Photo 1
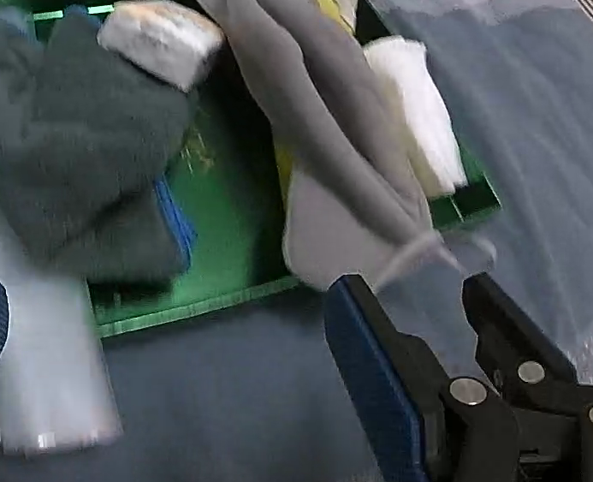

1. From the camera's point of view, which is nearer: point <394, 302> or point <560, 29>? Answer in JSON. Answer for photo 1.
{"answer": "point <394, 302>"}
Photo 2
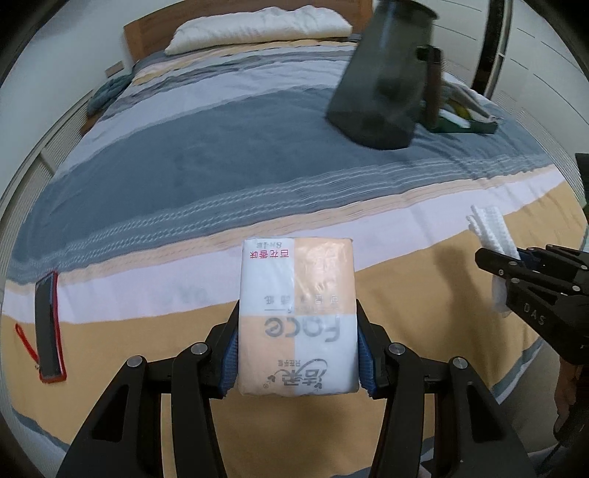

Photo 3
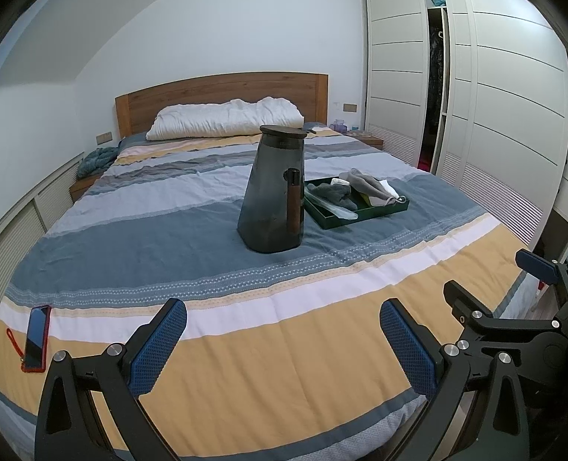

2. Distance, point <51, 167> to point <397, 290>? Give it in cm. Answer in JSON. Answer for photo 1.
{"answer_cm": 18.2}
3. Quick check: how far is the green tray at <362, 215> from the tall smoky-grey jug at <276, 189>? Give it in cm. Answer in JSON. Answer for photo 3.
{"answer_cm": 25.1}
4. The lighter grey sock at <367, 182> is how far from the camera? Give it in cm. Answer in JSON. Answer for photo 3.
{"answer_cm": 57.4}
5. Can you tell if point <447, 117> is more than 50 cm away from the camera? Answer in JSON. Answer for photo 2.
{"answer": false}
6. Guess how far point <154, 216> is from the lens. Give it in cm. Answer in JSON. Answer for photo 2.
{"answer_cm": 22.4}
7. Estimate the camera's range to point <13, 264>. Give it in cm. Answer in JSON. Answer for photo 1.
{"answer_cm": 16.9}
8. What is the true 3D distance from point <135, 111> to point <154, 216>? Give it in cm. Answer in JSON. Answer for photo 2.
{"answer_cm": 50.0}
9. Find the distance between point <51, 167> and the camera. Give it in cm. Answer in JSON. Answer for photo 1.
{"answer_cm": 16.1}
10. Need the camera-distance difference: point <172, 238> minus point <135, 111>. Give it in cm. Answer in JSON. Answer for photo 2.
{"answer_cm": -22.4}
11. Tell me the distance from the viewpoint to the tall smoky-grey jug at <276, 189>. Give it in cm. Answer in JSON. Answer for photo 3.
{"answer_cm": 38.8}
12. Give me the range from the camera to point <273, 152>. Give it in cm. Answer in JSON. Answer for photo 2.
{"answer_cm": 27.1}
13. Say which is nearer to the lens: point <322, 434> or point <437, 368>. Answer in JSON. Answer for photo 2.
{"answer": "point <437, 368>"}
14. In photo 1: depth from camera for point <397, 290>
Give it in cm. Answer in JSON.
{"answer_cm": 27.4}
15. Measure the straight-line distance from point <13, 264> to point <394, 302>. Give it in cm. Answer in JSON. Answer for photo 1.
{"answer_cm": 18.1}
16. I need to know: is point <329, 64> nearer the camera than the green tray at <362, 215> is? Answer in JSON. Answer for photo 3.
{"answer": false}
